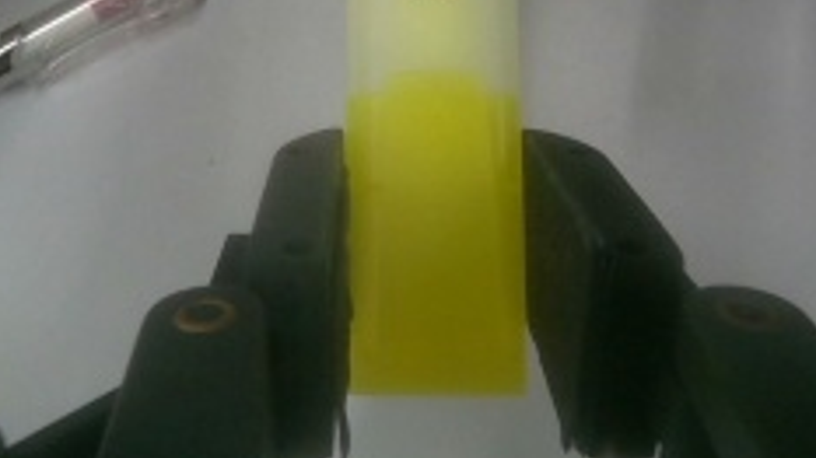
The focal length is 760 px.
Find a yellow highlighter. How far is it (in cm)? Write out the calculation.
Location: (436, 106)
Edge pixels: (353, 62), (518, 59)
Apparent size = √((518 − 353)² + (62 − 59)²) = 165 px
Physical size ≈ 1.9 cm
Distance from the camera = focal length × physical size / apparent size = 760 × 1.9 / 165 = 8.8 cm
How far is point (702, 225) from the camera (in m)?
0.183
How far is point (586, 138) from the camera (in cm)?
18.7
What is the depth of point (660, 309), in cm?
7.3
